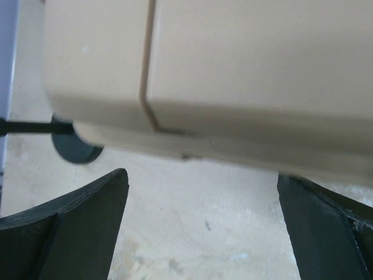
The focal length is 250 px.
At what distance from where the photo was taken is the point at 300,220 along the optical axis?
0.110 metres

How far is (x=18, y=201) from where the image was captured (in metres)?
0.494

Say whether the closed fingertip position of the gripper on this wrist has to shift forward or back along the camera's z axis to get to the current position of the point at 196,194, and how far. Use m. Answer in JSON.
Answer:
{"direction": "forward", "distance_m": 0.165}

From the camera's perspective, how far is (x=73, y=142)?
39.6 centimetres

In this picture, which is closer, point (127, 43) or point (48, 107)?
point (127, 43)

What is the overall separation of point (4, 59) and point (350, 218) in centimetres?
64.5

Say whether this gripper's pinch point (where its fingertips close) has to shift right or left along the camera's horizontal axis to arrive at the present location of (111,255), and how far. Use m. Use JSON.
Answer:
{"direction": "left", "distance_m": 0.045}

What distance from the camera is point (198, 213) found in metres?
0.312

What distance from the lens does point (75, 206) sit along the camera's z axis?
0.301ft

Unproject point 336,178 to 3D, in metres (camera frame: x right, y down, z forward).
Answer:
(0.048, 0.012, 0.078)

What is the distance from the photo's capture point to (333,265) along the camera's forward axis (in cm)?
8.2

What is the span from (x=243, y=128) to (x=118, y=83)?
1.69 inches

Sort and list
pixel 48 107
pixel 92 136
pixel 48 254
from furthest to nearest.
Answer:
1. pixel 48 107
2. pixel 92 136
3. pixel 48 254

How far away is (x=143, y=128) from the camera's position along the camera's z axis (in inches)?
3.56

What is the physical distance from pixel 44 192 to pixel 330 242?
48.0 cm

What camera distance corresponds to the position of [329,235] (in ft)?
0.277

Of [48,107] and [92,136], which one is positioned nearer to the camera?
[92,136]

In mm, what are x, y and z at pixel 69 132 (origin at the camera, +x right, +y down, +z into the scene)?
(-175, -12, 391)

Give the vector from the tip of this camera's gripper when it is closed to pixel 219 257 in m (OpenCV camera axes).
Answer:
(0.031, 0.112, 0.152)

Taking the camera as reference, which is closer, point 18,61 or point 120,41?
point 120,41

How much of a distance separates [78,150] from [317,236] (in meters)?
0.365

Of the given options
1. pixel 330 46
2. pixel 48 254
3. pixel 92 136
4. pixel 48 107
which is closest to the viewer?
pixel 330 46

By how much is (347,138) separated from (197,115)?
3.9 cm

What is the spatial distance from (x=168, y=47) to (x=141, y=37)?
11mm

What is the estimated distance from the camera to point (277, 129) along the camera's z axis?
64 millimetres

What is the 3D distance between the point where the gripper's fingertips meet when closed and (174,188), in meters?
0.184

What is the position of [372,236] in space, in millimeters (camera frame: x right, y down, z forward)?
(49, 25, 62)
